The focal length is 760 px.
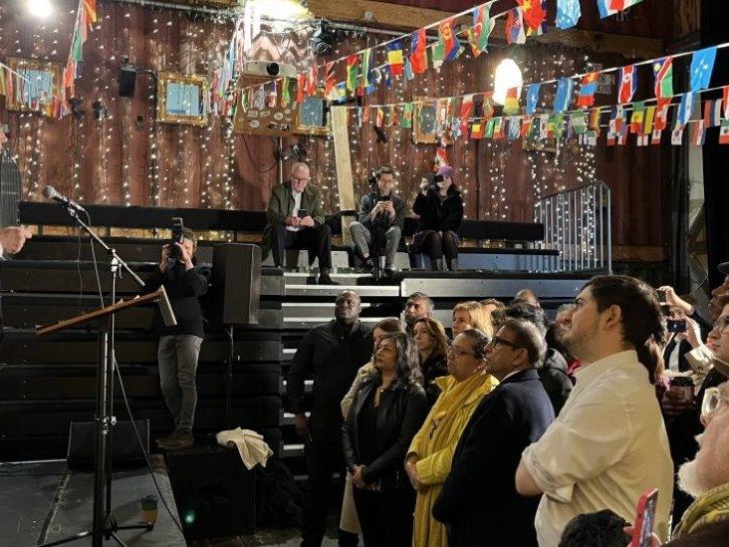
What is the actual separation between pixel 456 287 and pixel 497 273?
580mm

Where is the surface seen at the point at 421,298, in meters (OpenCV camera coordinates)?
(0.45, 0.20, 6.05)

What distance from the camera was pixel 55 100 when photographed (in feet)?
32.5

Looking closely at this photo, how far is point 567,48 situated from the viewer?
41.5 feet

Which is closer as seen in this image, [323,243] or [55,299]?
[55,299]

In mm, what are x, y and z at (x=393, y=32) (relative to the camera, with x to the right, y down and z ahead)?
(446, -3674, 11640)

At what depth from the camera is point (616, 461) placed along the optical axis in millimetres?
2118

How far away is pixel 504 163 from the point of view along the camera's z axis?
40.6 feet

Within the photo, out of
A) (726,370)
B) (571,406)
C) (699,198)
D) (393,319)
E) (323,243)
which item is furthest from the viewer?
(699,198)

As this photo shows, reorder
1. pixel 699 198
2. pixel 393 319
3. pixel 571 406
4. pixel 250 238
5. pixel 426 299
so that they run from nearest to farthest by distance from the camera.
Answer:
pixel 571 406 < pixel 393 319 < pixel 426 299 < pixel 250 238 < pixel 699 198

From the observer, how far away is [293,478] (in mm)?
6113

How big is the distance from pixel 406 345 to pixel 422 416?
0.42 m

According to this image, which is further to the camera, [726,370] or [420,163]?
[420,163]

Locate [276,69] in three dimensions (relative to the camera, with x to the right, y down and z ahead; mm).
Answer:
(-1085, -2512, 9359)

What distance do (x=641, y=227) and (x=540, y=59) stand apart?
3297mm

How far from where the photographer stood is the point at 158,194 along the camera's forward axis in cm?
1060

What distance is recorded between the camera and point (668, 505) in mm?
2238

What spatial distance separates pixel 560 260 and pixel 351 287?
4448mm

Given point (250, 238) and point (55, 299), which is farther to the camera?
point (250, 238)

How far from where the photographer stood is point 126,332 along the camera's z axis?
6.95 metres

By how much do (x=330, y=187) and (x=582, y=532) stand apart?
33.2 feet

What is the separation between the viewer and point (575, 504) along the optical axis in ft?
7.13

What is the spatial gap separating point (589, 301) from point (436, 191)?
21.6ft
